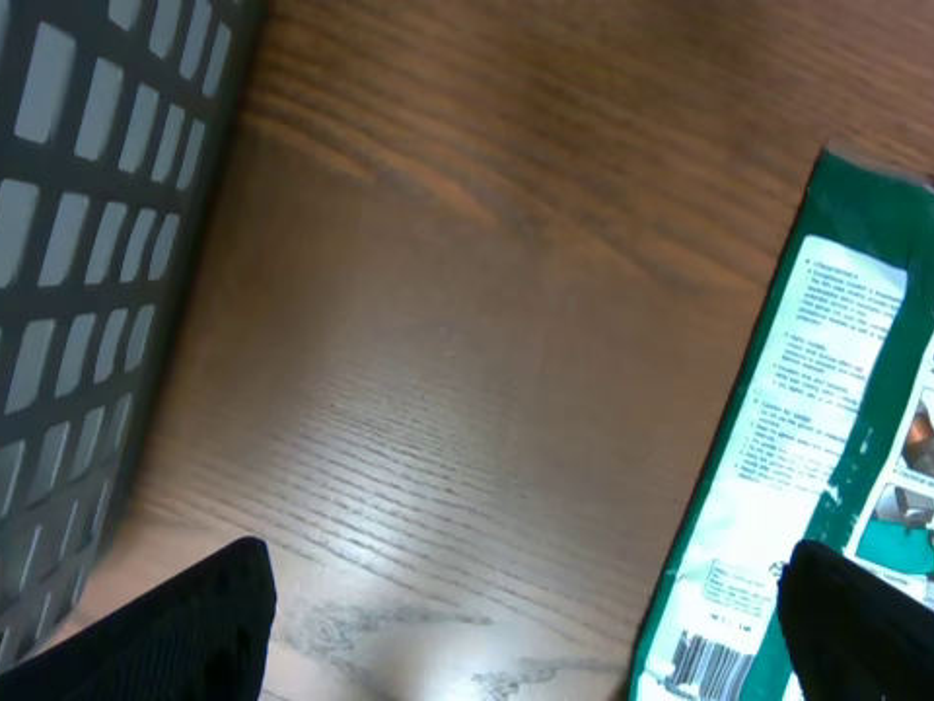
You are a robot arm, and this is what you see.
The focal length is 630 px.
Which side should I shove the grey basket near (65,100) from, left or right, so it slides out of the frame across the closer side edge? Right
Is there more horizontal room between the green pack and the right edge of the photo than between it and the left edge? No
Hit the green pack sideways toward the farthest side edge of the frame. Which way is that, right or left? Left
